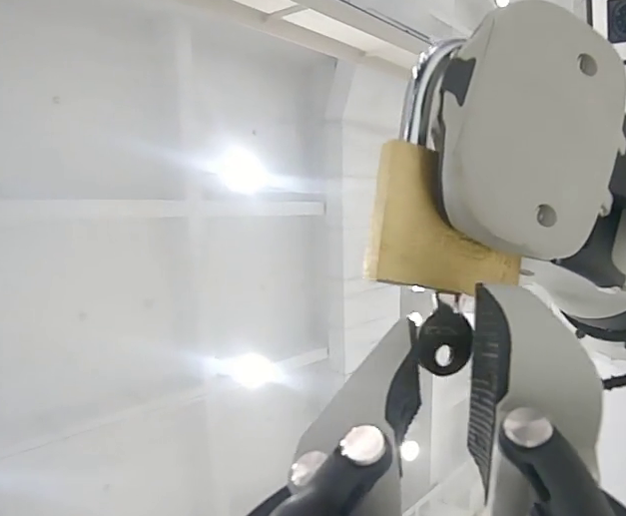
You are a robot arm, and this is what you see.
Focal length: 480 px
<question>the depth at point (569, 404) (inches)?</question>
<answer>3.3 inches.</answer>
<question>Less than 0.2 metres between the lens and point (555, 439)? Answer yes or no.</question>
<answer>Yes.</answer>
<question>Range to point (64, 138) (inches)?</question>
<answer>133.7 inches.</answer>
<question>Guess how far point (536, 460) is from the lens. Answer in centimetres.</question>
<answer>7.1 centimetres.</answer>
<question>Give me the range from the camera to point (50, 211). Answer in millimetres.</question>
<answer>3362 millimetres.</answer>
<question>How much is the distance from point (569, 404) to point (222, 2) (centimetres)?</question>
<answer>400.2 centimetres.</answer>
